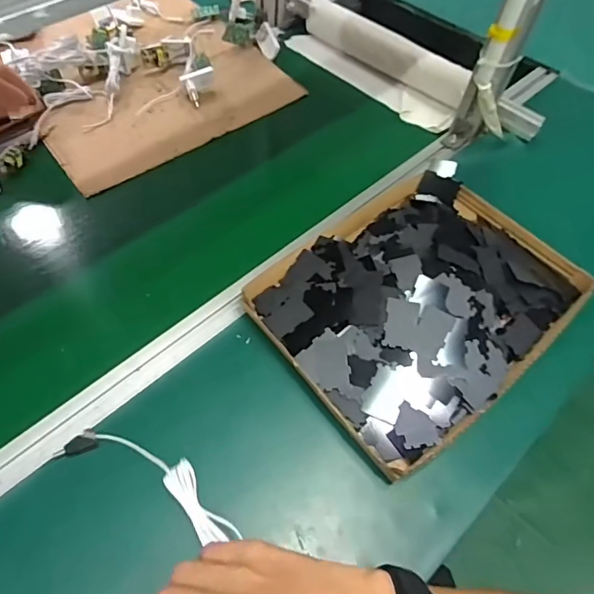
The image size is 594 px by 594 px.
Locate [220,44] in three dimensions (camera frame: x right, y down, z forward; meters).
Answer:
(-0.139, -0.464, 0.817)

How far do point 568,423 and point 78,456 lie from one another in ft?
4.359

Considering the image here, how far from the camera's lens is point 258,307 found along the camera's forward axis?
1.759 feet

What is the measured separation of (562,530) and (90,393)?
124.2 cm

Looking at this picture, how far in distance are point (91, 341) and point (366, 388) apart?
1.215 ft

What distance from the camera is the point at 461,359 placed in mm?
493

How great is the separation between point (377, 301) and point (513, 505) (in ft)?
3.230

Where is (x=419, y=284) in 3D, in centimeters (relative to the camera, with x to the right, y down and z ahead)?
(13.4, -1.5, 52.4)

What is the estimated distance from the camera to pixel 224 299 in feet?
1.739

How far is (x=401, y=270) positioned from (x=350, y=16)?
23.07 inches

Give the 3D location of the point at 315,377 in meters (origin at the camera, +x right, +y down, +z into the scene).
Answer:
(0.018, 0.082, 0.495)

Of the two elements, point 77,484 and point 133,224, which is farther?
point 133,224

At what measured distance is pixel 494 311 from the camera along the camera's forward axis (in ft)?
1.781

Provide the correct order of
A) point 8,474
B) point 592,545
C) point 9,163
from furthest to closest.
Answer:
point 592,545 > point 9,163 > point 8,474

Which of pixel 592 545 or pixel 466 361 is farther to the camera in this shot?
pixel 592 545

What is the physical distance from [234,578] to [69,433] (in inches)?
9.62

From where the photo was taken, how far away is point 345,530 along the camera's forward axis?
43.8cm

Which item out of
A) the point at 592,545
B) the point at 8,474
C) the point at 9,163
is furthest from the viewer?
the point at 592,545

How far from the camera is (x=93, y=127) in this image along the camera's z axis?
68.9 centimetres

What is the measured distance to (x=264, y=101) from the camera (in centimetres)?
76.9

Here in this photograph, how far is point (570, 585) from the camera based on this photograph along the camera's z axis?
1198 mm

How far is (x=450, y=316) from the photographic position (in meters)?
0.508

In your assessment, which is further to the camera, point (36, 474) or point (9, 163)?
point (9, 163)
